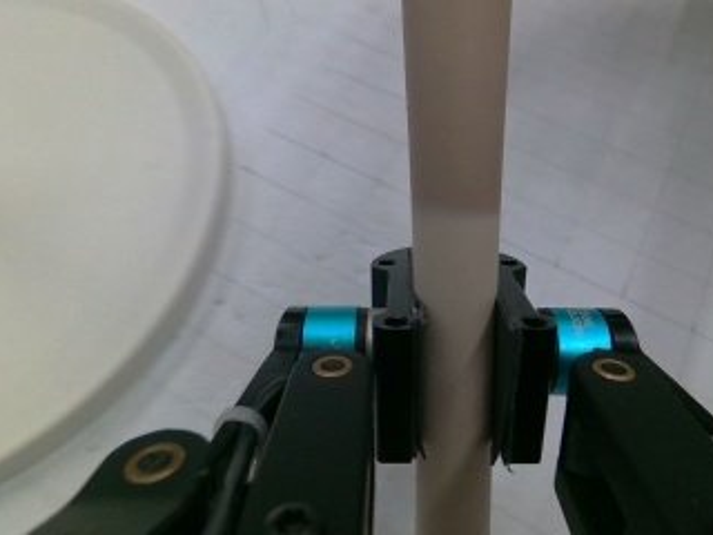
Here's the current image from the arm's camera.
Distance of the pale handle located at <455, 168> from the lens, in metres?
0.063 metres
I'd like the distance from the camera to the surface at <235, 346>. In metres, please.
0.159 metres
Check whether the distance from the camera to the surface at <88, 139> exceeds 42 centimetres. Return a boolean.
false
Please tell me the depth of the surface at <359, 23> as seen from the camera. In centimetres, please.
21.4 centimetres
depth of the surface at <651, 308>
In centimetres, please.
15.4 centimetres
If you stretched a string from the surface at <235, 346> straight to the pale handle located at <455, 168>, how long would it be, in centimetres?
11.5 centimetres
